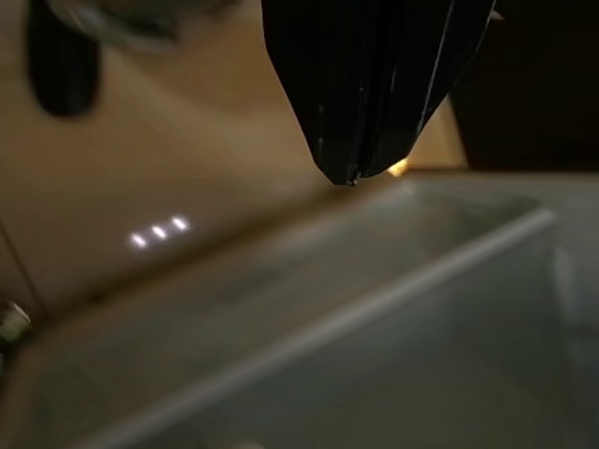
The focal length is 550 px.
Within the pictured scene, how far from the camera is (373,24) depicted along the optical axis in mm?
73

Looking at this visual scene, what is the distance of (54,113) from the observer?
1.909 feet

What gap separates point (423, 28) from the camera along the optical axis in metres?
0.07

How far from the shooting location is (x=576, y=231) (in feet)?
1.59

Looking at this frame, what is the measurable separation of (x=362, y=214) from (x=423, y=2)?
1.911 ft

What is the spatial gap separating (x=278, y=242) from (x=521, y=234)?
0.856 ft

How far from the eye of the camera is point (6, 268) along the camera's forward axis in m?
0.58

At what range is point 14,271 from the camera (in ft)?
1.91

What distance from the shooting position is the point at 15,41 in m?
0.56

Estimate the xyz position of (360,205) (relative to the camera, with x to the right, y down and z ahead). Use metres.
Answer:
(0.073, -0.023, 0.661)

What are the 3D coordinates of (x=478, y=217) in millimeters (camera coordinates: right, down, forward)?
(170, -6, 522)

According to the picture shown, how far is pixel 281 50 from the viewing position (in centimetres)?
7.7

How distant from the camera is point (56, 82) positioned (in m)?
0.57

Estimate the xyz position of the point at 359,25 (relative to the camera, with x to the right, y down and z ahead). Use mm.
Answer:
(8, -25, 72)
